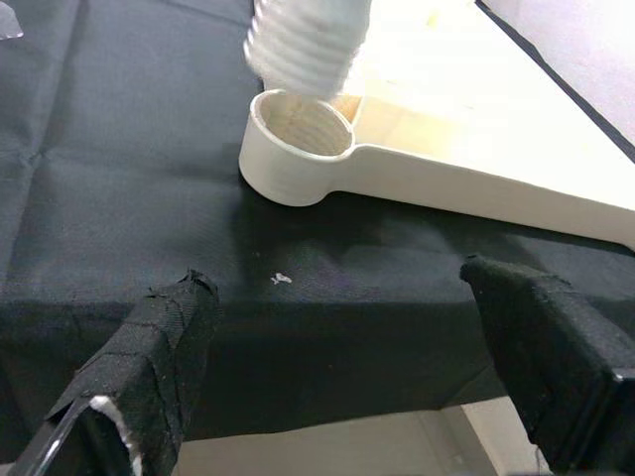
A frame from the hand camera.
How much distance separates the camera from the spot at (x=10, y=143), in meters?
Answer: Approximately 0.172 meters.
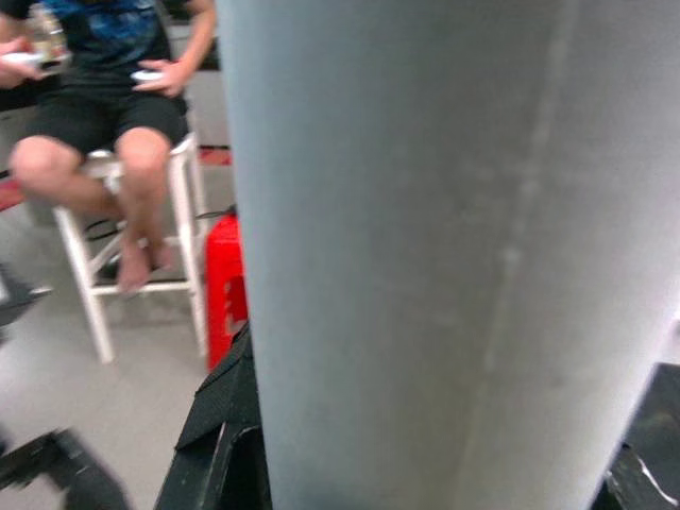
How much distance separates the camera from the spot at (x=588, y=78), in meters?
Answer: Approximately 0.037 meters.
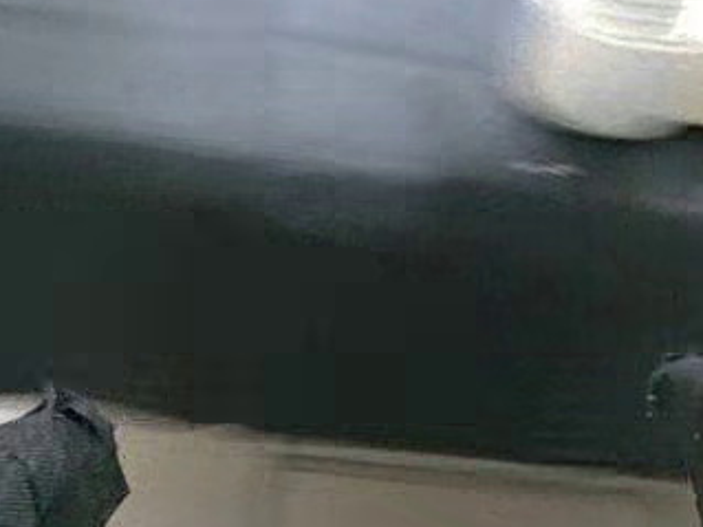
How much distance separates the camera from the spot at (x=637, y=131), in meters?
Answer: Approximately 0.248 meters.
